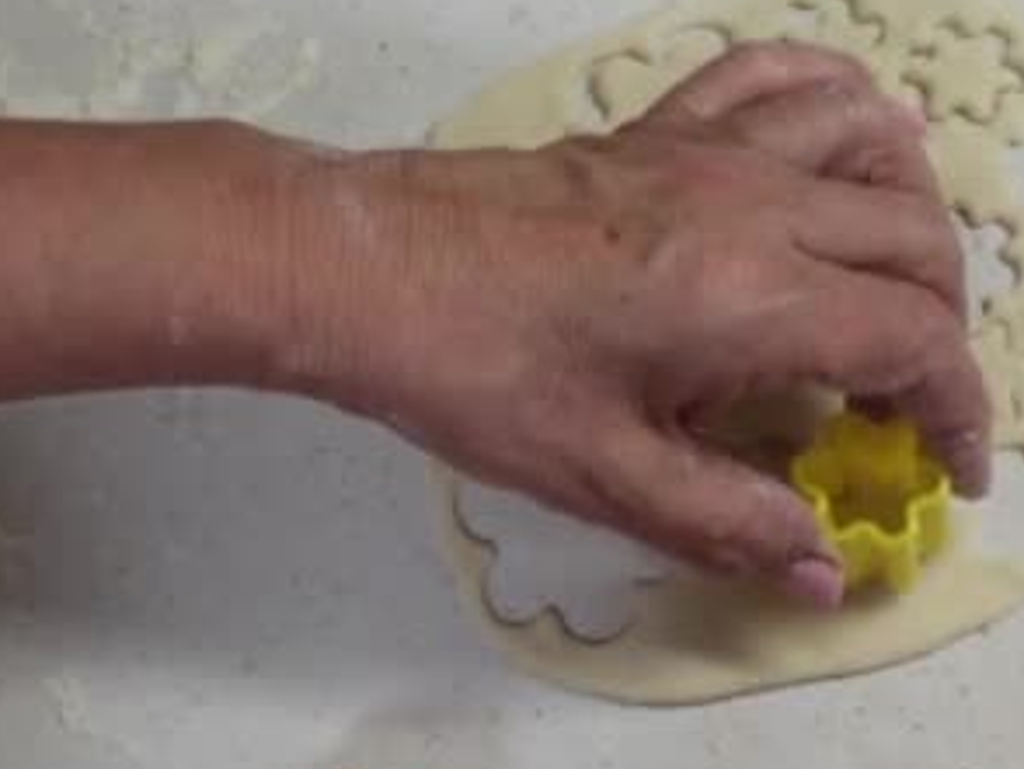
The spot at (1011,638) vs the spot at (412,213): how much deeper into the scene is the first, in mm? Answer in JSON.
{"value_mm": 107}
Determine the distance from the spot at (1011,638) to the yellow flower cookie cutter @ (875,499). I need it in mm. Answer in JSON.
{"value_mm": 61}
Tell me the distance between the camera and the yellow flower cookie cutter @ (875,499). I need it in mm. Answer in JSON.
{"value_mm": 682}
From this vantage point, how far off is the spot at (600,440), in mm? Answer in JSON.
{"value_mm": 615}
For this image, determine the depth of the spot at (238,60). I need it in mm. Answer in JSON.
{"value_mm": 775}
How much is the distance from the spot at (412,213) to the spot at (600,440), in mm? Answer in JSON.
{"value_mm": 62}
